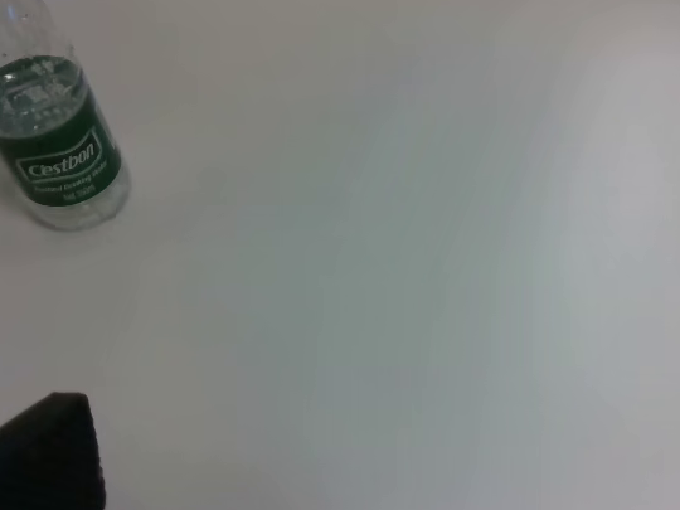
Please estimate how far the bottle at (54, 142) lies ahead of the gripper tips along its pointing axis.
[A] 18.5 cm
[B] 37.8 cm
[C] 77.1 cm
A
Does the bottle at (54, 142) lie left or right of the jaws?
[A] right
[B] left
B
